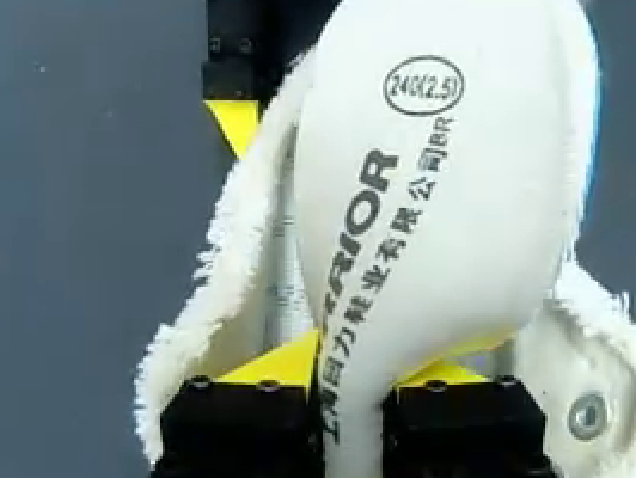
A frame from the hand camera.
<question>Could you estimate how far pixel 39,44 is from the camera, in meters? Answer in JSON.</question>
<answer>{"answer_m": 0.22}</answer>
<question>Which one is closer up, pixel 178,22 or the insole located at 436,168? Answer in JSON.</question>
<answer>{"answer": "insole located at 436,168"}</answer>
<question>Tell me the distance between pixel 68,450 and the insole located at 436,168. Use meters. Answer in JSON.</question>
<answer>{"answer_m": 0.20}</answer>
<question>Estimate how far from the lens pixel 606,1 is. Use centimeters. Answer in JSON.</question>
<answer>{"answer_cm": 19}</answer>
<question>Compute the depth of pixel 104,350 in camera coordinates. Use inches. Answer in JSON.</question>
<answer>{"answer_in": 8}</answer>
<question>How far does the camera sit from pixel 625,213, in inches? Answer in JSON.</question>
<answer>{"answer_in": 7}</answer>
